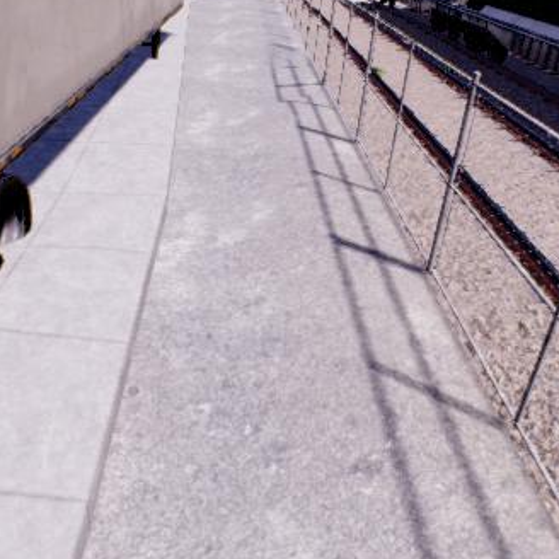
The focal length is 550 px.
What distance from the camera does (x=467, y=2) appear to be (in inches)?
654

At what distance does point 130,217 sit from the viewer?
245 inches

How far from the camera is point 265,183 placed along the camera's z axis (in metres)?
8.14

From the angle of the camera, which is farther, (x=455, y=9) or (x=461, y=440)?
(x=455, y=9)

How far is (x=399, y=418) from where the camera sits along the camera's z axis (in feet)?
14.2

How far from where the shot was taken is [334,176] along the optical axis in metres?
8.11

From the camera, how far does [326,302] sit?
5527 millimetres

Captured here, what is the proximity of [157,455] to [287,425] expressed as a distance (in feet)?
3.23

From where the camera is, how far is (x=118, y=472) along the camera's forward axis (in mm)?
4141

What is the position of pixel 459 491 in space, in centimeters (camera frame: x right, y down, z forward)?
(120, 137, 387)

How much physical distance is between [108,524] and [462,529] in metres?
2.26

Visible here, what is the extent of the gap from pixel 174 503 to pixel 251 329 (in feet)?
6.04

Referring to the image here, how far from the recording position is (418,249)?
6296 millimetres

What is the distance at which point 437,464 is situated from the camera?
13.2 ft

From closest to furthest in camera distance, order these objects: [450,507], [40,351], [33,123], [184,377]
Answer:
[450,507] → [40,351] → [184,377] → [33,123]

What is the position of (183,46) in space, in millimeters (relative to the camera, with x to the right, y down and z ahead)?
(-2692, -6524, 14456)

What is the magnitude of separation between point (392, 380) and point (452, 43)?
1753 cm

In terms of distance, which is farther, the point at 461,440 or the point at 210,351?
the point at 210,351

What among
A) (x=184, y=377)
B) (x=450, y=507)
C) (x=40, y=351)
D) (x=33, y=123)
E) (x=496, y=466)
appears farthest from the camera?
(x=33, y=123)

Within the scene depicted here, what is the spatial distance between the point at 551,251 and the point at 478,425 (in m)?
3.01

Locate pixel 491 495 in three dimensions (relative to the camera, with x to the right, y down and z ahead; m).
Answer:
(1.41, 1.39, 3.87)

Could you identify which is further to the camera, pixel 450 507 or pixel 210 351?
pixel 210 351

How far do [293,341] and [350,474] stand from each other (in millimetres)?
1483
